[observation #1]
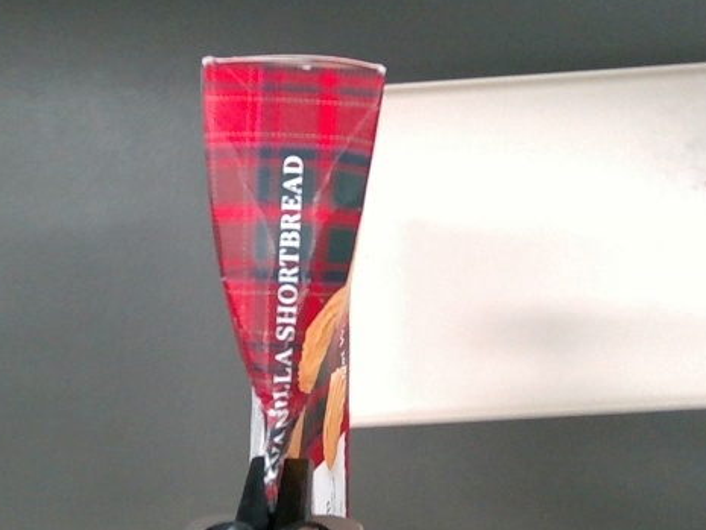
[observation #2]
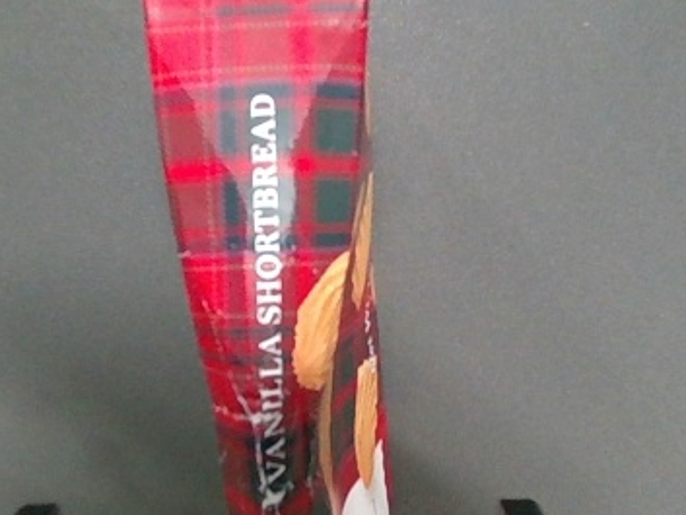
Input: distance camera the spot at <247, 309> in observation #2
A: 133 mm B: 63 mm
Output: A
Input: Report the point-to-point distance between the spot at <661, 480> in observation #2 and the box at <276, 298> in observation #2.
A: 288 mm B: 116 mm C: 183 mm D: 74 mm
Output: C
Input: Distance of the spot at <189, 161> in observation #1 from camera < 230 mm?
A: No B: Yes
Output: A
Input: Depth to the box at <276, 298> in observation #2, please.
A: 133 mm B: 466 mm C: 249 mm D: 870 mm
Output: A
